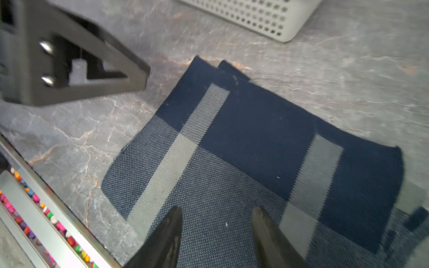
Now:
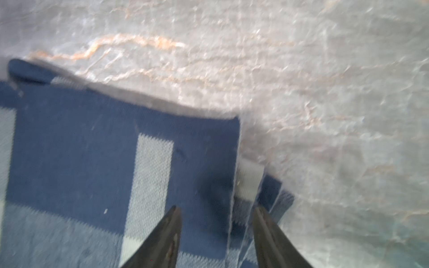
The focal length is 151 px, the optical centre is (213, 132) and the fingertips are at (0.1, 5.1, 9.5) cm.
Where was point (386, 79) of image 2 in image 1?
[385, 111]
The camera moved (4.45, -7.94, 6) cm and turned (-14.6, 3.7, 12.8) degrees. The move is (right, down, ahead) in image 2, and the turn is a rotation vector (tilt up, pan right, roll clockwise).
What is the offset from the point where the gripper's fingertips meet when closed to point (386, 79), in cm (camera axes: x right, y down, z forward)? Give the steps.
Same point in image 1: (385, 111)
Lens distortion: small
With the camera's turn undone = (385, 111) rotated by (14.6, -3.7, -12.8) degrees = (367, 34)
Disparity in y = 34 - 79 = -45 px
Pixels from centre = 34 - 132 = -98 px
Depth = (focal length × move down - pixels from centre × move ahead) / disparity = (151 × (-7.94) - (-98) × 6) / (-45) = (-1198.94 - (-588)) / (-45) = -610.94 / (-45) = 13.6 cm
Right of the camera ≈ 15.7 cm
Down from the camera ≈ -4.5 cm
Offset = (right, down, depth) - fingertips = (15.7, -4.5, 13.6) - (0.1, 5.1, 9.5) = (15.6, -9.6, 4.1) cm
Between the fingers? no
